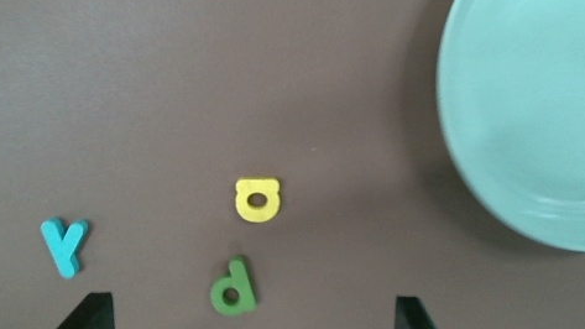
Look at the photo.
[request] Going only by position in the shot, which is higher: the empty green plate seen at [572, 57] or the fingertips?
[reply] the empty green plate seen at [572, 57]
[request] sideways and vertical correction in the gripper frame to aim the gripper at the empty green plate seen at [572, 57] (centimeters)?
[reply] 17.1 cm to the right; 9.0 cm up
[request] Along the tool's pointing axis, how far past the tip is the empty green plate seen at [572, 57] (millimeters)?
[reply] 114 mm
